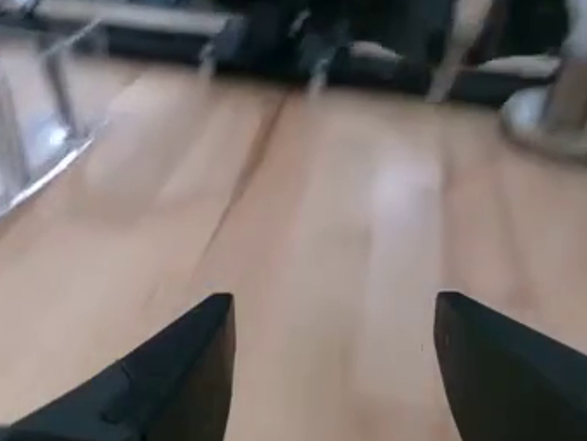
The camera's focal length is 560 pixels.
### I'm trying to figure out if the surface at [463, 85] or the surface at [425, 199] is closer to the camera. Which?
the surface at [425, 199]

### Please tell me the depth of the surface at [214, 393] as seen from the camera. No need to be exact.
9 cm

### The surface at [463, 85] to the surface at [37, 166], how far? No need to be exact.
37 cm

